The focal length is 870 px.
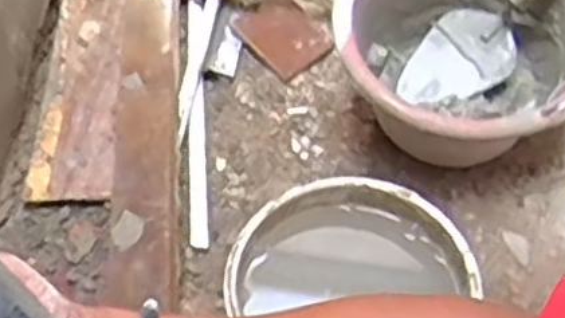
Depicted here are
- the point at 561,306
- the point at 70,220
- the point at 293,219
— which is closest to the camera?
the point at 561,306

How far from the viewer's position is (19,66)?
893mm

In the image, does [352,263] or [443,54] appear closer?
[352,263]

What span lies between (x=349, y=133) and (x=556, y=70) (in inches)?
8.48

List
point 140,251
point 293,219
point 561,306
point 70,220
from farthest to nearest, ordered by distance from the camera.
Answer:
point 70,220, point 140,251, point 293,219, point 561,306

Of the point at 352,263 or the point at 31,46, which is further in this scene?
the point at 31,46

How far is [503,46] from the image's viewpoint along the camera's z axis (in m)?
0.838

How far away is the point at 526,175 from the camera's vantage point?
86.2 cm

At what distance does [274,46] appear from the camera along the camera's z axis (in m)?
0.957

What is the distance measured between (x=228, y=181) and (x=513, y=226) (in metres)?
0.284

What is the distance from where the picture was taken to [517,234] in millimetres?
843

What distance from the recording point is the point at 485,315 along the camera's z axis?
45.4 centimetres

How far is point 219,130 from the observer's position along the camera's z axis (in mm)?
923

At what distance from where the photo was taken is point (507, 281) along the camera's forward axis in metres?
0.819

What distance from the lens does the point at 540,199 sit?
2.810ft

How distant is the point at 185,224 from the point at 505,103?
0.336 metres

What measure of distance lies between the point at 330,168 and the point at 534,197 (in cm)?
20.2

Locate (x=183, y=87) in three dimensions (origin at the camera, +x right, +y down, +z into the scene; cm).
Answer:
(-10.6, -7.6, 92.9)

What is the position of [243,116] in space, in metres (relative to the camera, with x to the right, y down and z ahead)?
(-0.042, -0.046, 0.929)

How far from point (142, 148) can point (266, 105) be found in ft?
0.519

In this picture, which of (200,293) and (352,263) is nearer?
(352,263)

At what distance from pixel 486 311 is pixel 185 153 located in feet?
1.619

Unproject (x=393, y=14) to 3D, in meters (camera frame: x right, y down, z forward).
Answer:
(0.114, -0.148, 0.884)
